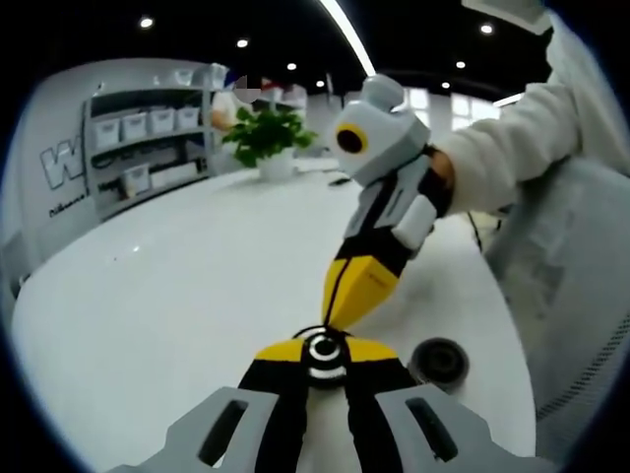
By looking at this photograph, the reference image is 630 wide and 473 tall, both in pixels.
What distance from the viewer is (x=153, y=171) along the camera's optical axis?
1847 millimetres

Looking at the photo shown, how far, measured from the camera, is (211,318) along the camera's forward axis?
0.160 metres

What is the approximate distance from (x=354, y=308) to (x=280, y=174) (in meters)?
0.741

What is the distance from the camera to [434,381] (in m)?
0.087

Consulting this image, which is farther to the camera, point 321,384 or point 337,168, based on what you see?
point 337,168

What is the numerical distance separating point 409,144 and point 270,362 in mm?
162

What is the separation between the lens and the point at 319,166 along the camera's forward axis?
1174mm

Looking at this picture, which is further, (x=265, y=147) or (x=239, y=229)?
(x=265, y=147)

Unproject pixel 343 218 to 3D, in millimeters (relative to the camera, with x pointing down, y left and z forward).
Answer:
(-43, -40, 371)

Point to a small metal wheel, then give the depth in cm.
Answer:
(324,345), 11.7 cm

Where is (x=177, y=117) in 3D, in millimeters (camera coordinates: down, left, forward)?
(-1277, 1464, 1480)

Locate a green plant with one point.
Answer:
(267, 133)

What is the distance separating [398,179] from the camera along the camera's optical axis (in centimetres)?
14.9

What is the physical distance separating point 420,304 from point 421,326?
0.028m

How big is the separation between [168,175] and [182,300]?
244.9 centimetres

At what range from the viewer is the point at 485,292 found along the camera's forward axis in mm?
171

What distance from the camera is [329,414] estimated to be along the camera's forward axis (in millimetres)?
91

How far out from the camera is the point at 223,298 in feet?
0.610

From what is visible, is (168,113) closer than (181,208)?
No
